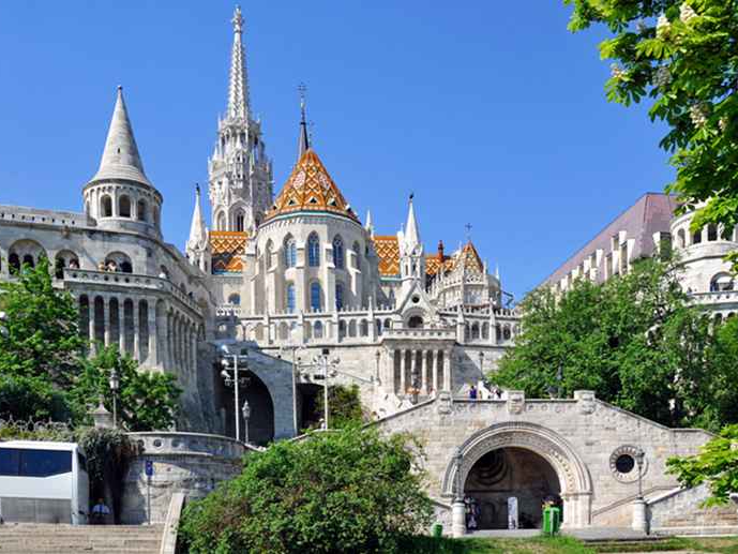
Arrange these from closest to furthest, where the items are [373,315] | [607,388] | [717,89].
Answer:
[717,89] < [607,388] < [373,315]

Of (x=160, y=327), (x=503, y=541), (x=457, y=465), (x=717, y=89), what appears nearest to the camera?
(x=717, y=89)

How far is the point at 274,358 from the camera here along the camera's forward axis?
56267mm

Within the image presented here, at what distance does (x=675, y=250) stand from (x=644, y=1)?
122 feet

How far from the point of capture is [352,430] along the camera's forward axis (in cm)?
2477

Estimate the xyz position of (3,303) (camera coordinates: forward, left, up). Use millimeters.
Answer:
(41736, 16514, -1211)

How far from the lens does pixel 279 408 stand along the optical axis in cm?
5477

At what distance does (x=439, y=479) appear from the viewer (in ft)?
107

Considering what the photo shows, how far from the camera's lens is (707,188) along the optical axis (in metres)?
10.1

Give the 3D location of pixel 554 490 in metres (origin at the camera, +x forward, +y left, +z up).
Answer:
(34.92, -7.02, -8.08)

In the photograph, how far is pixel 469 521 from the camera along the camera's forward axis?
104ft

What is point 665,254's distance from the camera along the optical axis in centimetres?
4383

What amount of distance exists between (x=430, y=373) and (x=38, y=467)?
3437 centimetres

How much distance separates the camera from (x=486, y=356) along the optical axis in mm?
57885

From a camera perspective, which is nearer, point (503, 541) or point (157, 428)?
point (503, 541)

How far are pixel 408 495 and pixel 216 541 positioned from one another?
16.3ft

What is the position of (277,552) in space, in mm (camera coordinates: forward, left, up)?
(21741, 2146, -6489)

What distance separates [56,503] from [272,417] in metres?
33.2

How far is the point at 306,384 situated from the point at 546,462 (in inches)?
921

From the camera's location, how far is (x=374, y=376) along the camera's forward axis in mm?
56749

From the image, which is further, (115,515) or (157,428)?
(157,428)

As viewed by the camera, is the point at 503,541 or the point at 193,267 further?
the point at 193,267

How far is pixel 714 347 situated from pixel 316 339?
2697 centimetres
